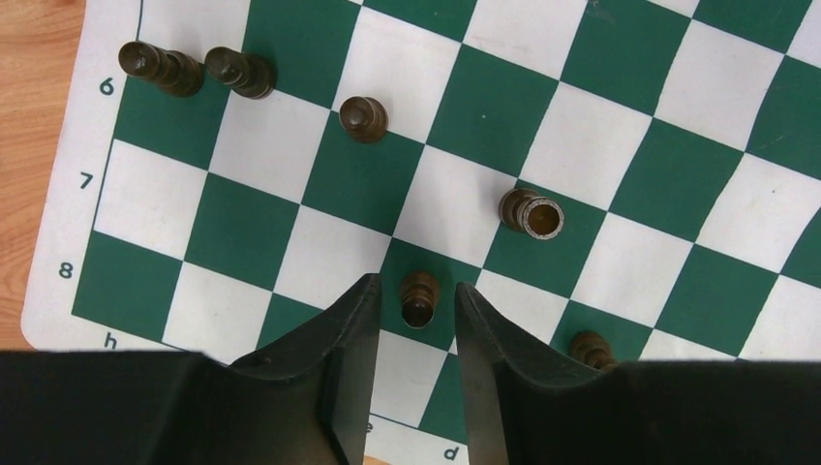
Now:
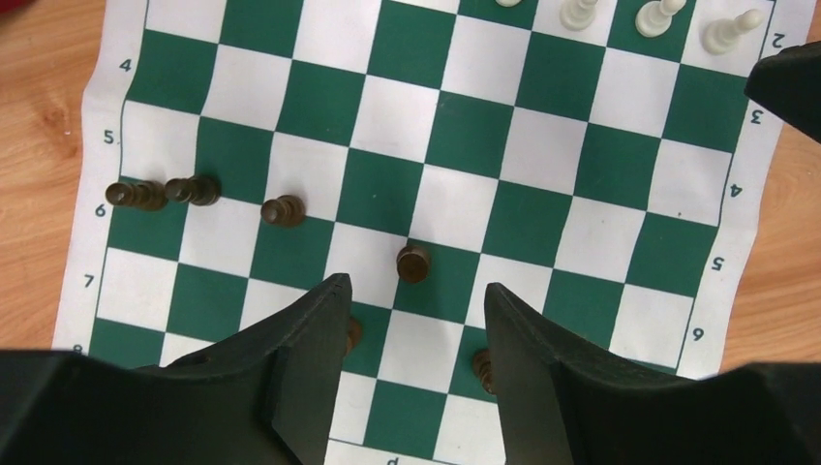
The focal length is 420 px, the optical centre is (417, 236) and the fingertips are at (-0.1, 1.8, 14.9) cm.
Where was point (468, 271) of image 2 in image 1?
[586, 232]
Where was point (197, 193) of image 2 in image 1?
[249, 76]
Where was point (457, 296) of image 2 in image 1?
[567, 263]
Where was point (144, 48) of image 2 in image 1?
out of view
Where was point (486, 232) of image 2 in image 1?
[620, 186]
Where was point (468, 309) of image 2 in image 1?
[577, 280]
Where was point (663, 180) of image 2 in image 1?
out of view
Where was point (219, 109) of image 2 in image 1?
out of view
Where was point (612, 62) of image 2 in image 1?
out of view
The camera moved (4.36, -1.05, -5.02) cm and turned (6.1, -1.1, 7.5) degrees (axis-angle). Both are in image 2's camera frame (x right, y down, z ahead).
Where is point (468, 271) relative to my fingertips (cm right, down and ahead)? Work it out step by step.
Same point in image 1: (586, 232)
Lens distortion: small
Corrected for the turn = (586, 232) rotated by (-6.1, 1.1, -7.5) degrees = (597, 254)
Shift in x = 597 − 468 = 129 px
Pixels from centre = 597 − 417 = 180 px
Depth = (focal length × move right − pixels from centre × move ahead) ÷ shift = (420 × 4.36 − 180 × (-5.02)) ÷ 129 = (1831.2 − (-903.6)) ÷ 129 = 2734.8 ÷ 129 = 21.2 cm
Right of the camera = (x − centre x) × depth ÷ focal length = (468 − 417) × 21.2 ÷ 420 = 2.6 cm
Down from the camera = (y − centre y) × depth ÷ focal length = (271 − 236) × 21.2 ÷ 420 = 1.8 cm
Offset = (right, down, depth) − fingertips = (2.6, 1.8, 21.2) − (-0.1, 1.8, 14.9) = (2.7, 0.0, 6.3) cm
Would the fingertips close on that exact spot? no
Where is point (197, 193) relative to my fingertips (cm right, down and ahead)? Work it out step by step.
Same point in image 1: (249, 76)
Lens distortion: small
Corrected for the turn = (249, 76) rotated by (-6.1, 1.1, -7.5) degrees = (247, 148)
Shift in x = 247 − 197 = 50 px
Pixels from centre = 247 − 417 = -170 px
Depth = (focal length × move right − pixels from centre × move ahead) ÷ shift = (420 × 4.36 − (-170) × (-5.02)) ÷ 50 = (1831.2 − 853.4) ÷ 50 = 977.8 ÷ 50 = 19.6 cm
Right of the camera = (x − centre x) × depth ÷ focal length = (197 − 417) × 19.6 ÷ 420 = -10.3 cm
Down from the camera = (y − centre y) × depth ÷ focal length = (193 − 236) × 19.6 ÷ 420 = -2.0 cm
Offset = (right, down, depth) − fingertips = (-10.3, -2.0, 19.6) − (-0.1, 1.8, 14.9) = (-10.2, -3.8, 4.7) cm
Would the fingertips close on that exact spot? no
